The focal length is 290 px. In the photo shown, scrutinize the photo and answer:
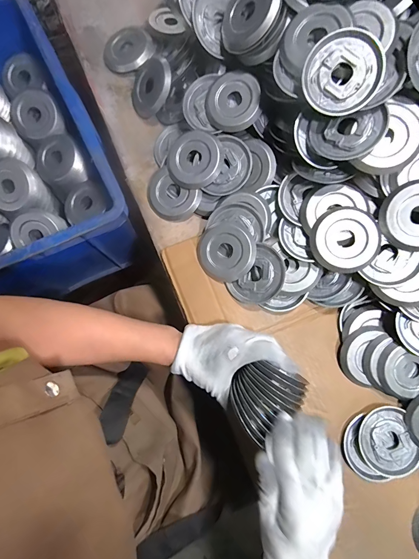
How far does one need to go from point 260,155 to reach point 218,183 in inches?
2.89

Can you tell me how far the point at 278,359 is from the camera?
0.343 meters

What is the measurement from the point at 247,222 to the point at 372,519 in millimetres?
432

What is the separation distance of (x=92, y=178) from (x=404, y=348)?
1.752 feet

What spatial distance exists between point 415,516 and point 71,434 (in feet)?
1.483

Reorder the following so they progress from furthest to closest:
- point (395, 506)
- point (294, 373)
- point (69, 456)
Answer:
point (395, 506) → point (294, 373) → point (69, 456)

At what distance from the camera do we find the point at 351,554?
1.251ft

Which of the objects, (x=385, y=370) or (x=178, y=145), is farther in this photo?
(x=178, y=145)

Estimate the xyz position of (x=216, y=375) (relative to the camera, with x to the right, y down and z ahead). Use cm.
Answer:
(0.9, 11.7, 35.8)

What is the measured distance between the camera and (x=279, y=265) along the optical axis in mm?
403

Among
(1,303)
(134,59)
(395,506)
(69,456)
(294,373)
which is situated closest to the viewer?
(69,456)

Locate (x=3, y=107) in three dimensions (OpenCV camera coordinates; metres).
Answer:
(-0.370, -0.309, 0.530)

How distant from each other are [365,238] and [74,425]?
0.382 meters

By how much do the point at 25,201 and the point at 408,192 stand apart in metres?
0.547

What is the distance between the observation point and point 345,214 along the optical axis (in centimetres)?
37.9

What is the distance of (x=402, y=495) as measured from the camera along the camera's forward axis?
0.385 metres

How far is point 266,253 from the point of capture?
16.18 inches

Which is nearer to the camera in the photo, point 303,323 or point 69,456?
point 69,456

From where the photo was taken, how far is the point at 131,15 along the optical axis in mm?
533

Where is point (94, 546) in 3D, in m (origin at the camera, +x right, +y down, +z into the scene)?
(-0.078, 0.181, 0.199)

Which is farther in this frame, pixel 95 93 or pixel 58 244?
pixel 95 93

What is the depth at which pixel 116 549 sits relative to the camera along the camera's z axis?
0.218 metres

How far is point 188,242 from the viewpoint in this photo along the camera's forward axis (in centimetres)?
44.2
